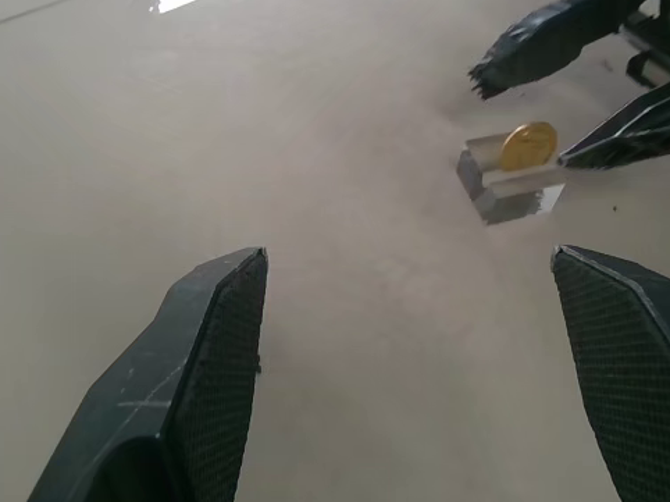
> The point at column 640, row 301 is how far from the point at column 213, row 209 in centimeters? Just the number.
17
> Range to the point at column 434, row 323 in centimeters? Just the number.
19
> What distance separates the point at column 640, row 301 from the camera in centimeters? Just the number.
7
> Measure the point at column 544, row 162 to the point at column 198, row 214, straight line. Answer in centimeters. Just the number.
14
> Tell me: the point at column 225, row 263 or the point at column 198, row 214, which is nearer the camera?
point at column 225, row 263
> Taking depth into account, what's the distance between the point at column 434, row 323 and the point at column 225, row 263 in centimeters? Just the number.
12
